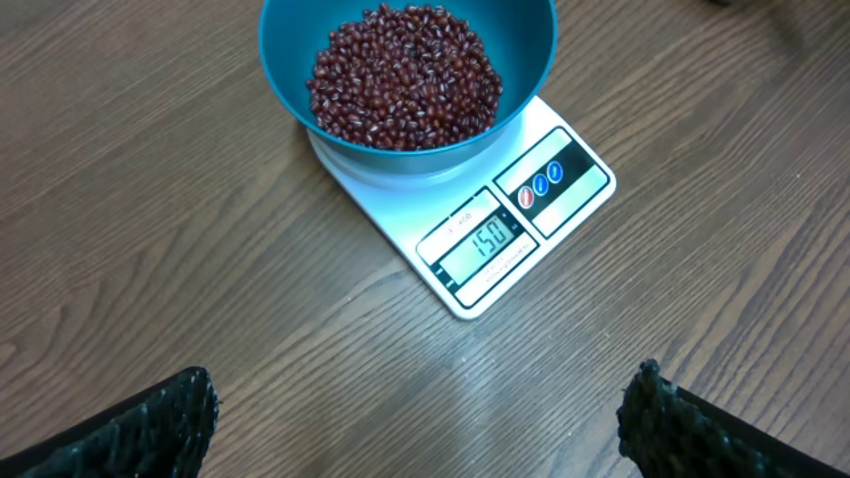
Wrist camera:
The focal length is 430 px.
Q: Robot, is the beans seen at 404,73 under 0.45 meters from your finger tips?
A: Yes
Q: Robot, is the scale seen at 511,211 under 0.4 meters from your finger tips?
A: Yes
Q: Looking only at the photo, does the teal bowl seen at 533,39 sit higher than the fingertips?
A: Yes
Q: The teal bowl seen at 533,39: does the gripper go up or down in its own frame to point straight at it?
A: Up
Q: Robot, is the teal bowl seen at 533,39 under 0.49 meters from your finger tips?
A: Yes
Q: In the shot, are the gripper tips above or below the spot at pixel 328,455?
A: Above
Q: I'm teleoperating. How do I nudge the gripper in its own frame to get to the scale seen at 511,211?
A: Right: 0.058 meters, down: 0.040 meters and forward: 0.204 meters
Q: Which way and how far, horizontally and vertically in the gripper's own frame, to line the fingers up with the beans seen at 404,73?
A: Left: 0.015 meters and up: 0.046 meters
